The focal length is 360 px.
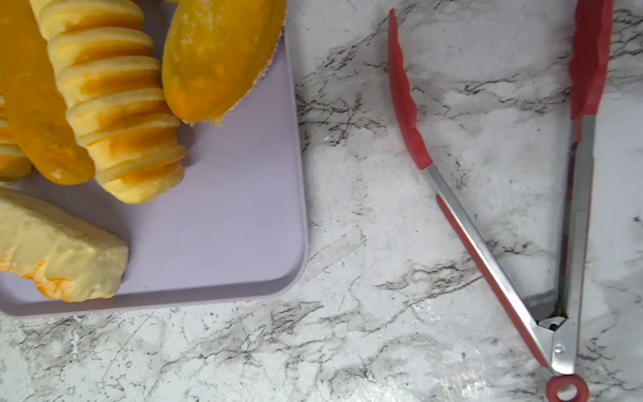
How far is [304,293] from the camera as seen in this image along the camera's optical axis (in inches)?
9.98

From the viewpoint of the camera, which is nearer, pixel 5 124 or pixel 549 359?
pixel 549 359

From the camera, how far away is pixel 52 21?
0.20m

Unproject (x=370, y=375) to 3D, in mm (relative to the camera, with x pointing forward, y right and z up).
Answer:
(245, 34, -114)

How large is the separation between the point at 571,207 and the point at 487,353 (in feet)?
0.33

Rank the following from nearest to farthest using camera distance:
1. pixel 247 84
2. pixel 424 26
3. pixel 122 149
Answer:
pixel 122 149
pixel 247 84
pixel 424 26

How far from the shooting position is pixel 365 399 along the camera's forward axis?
245 millimetres

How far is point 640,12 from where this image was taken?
0.24 meters

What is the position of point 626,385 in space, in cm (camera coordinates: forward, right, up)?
(22.8, 19.2, -10.9)

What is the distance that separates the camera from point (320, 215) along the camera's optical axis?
10.03 inches

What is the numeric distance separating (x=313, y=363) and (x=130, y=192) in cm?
16.3

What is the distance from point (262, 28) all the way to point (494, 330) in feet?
0.76

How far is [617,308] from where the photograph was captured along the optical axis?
0.758 feet

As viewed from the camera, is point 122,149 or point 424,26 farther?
point 424,26

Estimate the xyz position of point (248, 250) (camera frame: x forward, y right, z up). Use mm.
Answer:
(257, -54, -34)

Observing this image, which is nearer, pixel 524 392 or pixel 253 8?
pixel 253 8

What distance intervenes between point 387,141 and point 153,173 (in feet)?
0.51

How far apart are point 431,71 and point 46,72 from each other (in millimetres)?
245

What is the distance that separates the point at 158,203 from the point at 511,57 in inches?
10.34

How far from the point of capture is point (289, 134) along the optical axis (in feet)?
0.85

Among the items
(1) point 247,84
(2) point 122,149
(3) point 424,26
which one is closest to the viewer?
(2) point 122,149

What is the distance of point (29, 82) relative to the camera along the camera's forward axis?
0.718ft

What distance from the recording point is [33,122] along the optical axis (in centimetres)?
21.7
